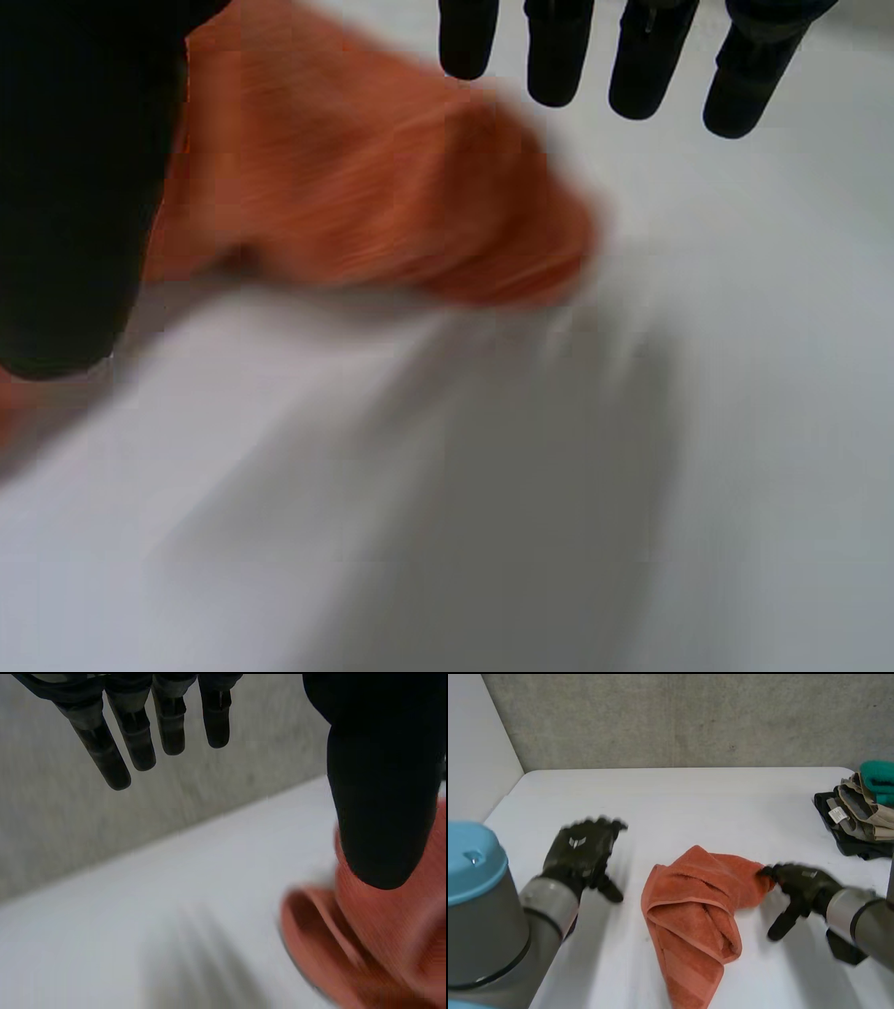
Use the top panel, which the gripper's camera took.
**At what distance from the camera does the spot at pixel 644,603 appear? Answer in a sentence.**
Looking through the camera, the spot at pixel 644,603 is about 16.2 centimeters away.

**The spot at pixel 853,97 from the spot at pixel 648,195, distance? Answer in a sentence.**
The direct distance between the spot at pixel 853,97 and the spot at pixel 648,195 works out to 26.5 centimeters.

**closer one? the spot at pixel 376,31 / the spot at pixel 625,433
Answer in a sentence.**
Between the spot at pixel 376,31 and the spot at pixel 625,433, the one that comes first in depth is the spot at pixel 625,433.

